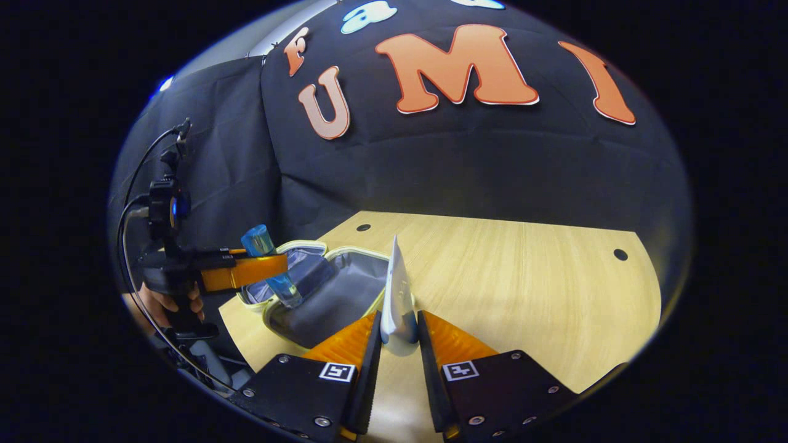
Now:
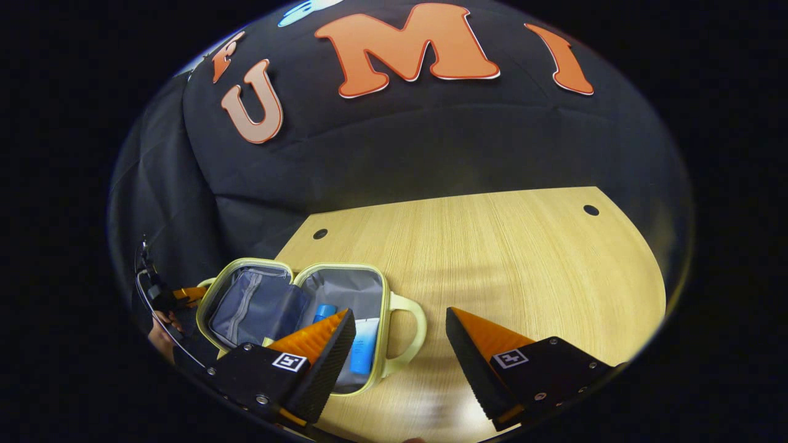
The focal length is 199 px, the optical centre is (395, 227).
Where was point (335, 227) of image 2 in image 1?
[378, 225]
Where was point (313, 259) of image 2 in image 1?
[349, 244]
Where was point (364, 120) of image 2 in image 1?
[417, 135]
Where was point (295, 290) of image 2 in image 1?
[323, 262]
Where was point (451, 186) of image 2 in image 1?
[489, 207]
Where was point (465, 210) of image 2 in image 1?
[496, 231]
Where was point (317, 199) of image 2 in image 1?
[369, 198]
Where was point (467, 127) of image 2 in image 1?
[507, 152]
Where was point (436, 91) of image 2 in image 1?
[480, 114]
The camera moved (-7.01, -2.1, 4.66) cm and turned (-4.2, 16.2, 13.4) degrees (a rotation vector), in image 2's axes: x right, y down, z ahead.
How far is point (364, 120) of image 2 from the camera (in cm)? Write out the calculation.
Match in image 1: (417, 135)
Lens distortion: too large to triangulate
Depth ≈ 41.2 cm
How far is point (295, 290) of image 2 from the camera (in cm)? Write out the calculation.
Match in image 1: (323, 262)
Lens distortion: too large to triangulate
Depth ≈ 34.2 cm
